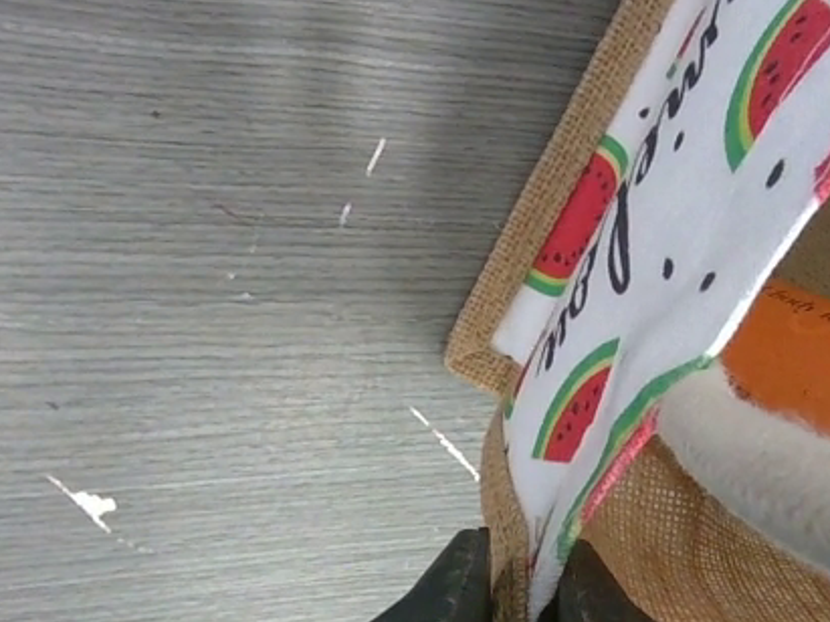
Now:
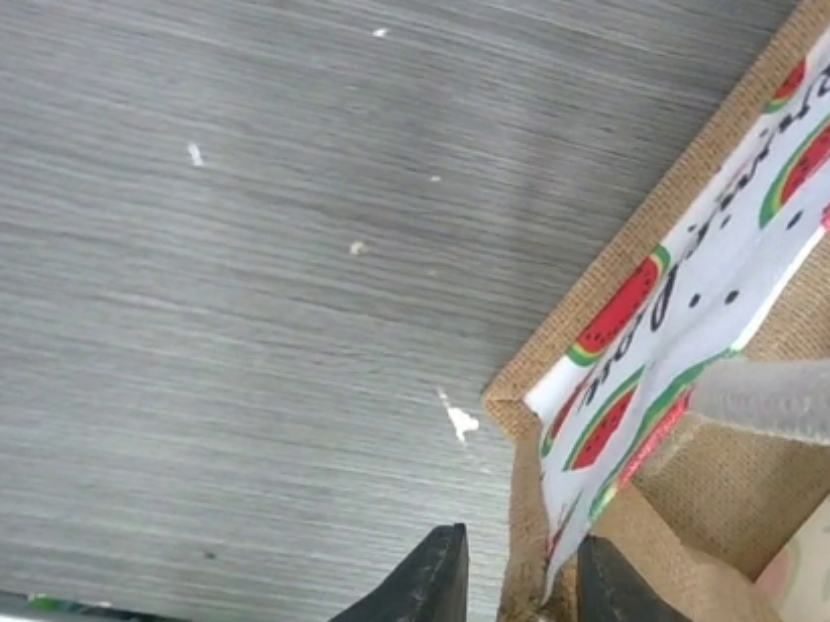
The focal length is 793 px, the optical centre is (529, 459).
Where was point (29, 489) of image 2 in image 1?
out of view
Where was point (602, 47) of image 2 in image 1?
[107, 2]
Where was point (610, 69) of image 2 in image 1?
[130, 32]
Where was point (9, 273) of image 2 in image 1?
out of view
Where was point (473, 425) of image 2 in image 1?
[110, 505]
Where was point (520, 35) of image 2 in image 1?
out of view
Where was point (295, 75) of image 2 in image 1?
out of view
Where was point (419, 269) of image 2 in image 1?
out of view
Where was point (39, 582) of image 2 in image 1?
out of view
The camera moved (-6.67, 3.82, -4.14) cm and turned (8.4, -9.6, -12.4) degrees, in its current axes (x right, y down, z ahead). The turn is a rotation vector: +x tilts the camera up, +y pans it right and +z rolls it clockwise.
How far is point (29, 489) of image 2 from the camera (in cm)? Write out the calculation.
Match in image 1: out of view, so can't triangulate
Depth by eye ~ 27.9 cm
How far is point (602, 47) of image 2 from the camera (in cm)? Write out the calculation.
Match in image 1: (107, 2)
Lens distortion: small
Without the rotation = (107, 2) rotated by (-8.4, 9.6, 12.4) degrees = (367, 112)
Shift in x = 367 - 602 = -235 px
Pixels from centre = 367 - 529 = -162 px
Depth = (focal length * move right - pixels from centre * move ahead) / shift = (793 * (-6.67) - (-162) * (-4.14)) / (-235) = (-5289.31 - 670.68) / (-235) = -5959.99 / (-235) = 25.4 cm
